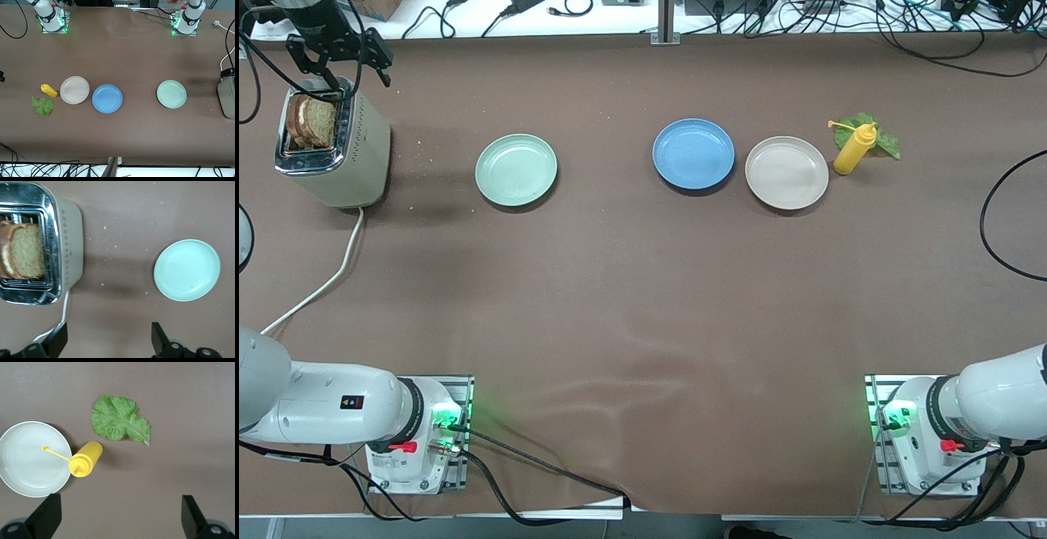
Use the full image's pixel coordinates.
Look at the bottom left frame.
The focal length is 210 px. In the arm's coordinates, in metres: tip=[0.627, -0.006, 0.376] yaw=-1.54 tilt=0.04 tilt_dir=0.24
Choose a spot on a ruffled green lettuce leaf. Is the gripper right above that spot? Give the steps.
Ruffled green lettuce leaf: pixel (119, 419)
Where the gripper would land: (132, 437)
Gap right in the picture ≈ -0.034 m
Gap up in the picture ≈ 0.046 m
Picture right, in the arm's axes = (cos(yaw), sin(yaw)) = (cos(-1.54), sin(-1.54)) = (0.031, -1.000)
Picture up, in the arm's axes = (-sin(yaw), cos(yaw)) = (1.000, 0.031)
Move = gap right × picture right + gap up × picture up = -0.034 × (0.031, -1.000) + 0.046 × (1.000, 0.031) = (0.045, 0.035) m
New position = tip + move = (0.627, -0.006) + (0.045, 0.035) = (0.672, 0.029) m
Length of the move = √(0.045² + 0.035²) = 0.057 m
Lined up (within 0.02 m)? 0.057 ≥ 0.02, so no
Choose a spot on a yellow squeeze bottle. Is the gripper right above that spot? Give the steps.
Yellow squeeze bottle: pixel (86, 460)
Where the gripper would land: (132, 437)
Gap right in the picture ≈ -0.088 m
Gap up in the picture ≈ -0.026 m
Picture right, in the arm's axes = (cos(yaw), sin(yaw)) = (cos(-1.54), sin(-1.54)) = (0.031, -1.000)
Picture up, in the arm's axes = (-sin(yaw), cos(yaw)) = (1.000, 0.031)
Move = gap right × picture right + gap up × picture up = -0.088 × (0.031, -1.000) + (-0.026) × (1.000, 0.031) = (-0.029, 0.087) m
New position = tip + move = (0.627, -0.006) + (-0.029, 0.087) = (0.598, 0.081) m
Length of the move = √((-0.029)² + 0.087²) = 0.092 m
Lined up (within 0.02 m)? 0.092 ≥ 0.02, so no
